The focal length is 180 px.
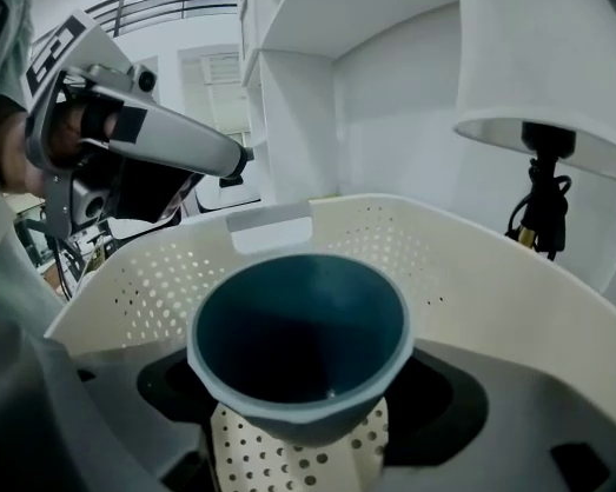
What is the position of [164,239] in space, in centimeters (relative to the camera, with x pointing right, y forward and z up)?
(-11.5, 11.9, 0.5)

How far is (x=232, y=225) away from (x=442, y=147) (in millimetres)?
393

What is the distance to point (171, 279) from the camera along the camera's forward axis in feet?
0.43

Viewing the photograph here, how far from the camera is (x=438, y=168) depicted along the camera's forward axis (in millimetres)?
296

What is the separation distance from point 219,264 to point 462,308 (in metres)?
0.20

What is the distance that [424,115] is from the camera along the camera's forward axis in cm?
28.0

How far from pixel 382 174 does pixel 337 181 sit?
0.636 ft

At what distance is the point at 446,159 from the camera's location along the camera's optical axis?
27.3 centimetres

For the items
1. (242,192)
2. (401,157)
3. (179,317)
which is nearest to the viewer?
(179,317)

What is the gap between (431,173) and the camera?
313mm

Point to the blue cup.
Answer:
(298, 343)

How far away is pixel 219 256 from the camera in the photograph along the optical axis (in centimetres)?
14.3

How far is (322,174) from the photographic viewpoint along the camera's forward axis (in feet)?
1.88

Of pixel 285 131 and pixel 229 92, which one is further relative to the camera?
pixel 229 92

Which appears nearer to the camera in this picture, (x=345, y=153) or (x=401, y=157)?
(x=401, y=157)

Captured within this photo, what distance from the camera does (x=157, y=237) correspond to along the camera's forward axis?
11.6 cm

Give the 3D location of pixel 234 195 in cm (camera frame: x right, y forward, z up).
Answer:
(-53.3, 122.2, 36.7)

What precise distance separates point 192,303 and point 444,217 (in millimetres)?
232
